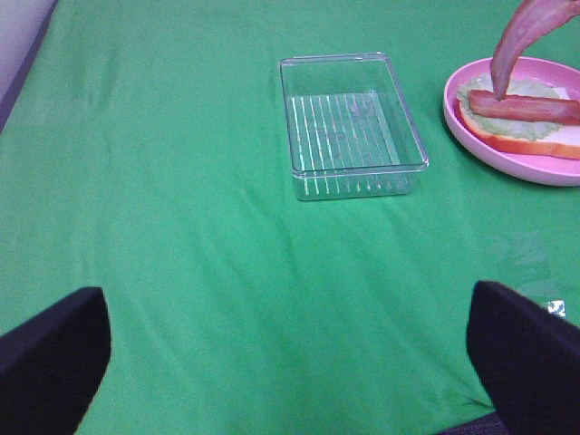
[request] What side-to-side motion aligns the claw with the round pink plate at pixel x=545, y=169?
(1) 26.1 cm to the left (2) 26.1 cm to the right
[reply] 2
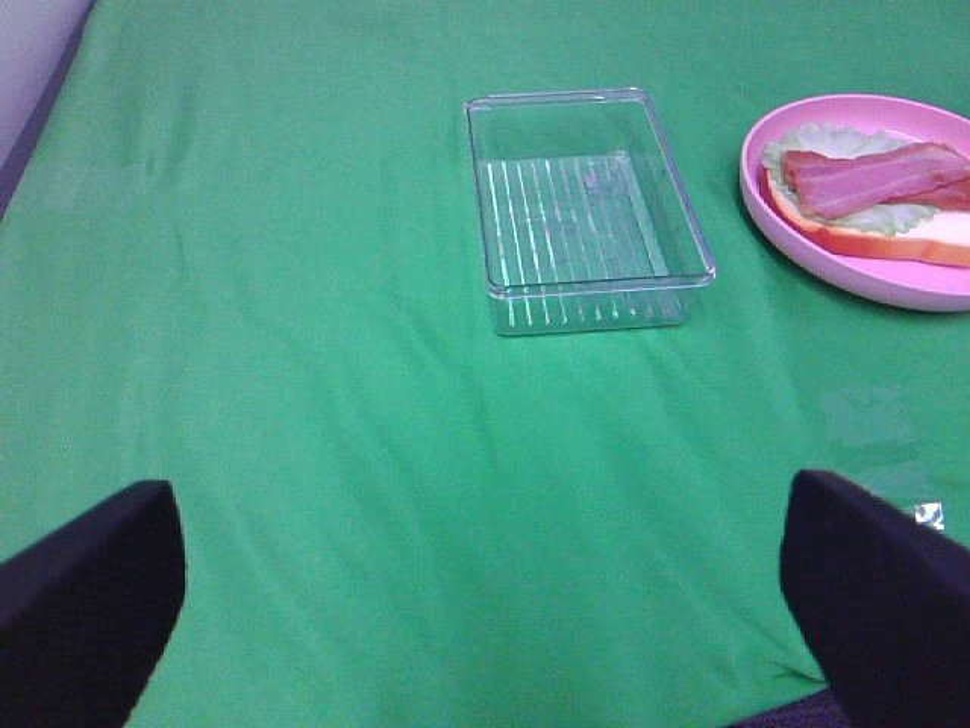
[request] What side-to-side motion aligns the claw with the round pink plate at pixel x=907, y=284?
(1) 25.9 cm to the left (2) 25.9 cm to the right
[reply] 2
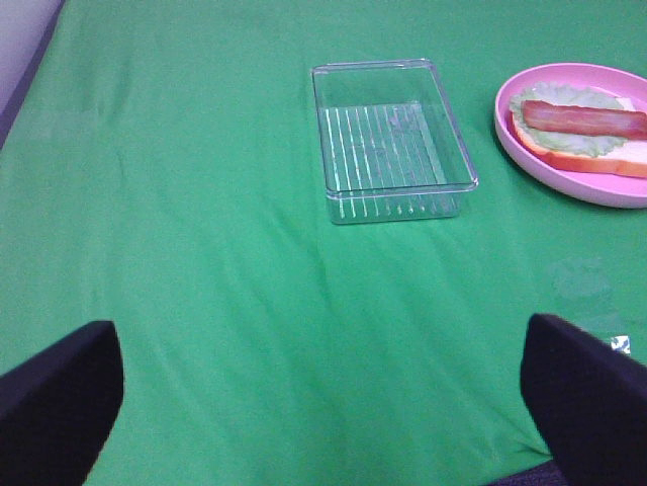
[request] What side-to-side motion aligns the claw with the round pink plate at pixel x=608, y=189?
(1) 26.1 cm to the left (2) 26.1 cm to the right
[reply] 2
